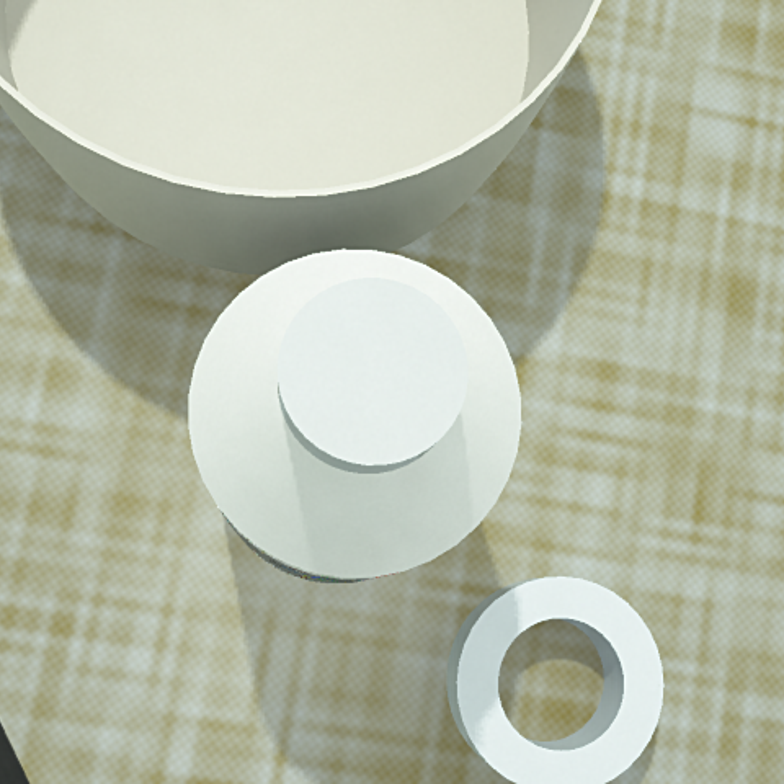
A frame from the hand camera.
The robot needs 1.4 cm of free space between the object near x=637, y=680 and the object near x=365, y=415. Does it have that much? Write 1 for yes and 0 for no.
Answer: 1
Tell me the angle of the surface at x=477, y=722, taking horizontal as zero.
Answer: 0 deg
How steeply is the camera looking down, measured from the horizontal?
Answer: 79 deg
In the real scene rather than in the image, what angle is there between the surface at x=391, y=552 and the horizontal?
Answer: 54 deg
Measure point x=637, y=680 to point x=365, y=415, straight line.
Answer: 14.2 cm
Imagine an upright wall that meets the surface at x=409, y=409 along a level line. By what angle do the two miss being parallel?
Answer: 90 deg
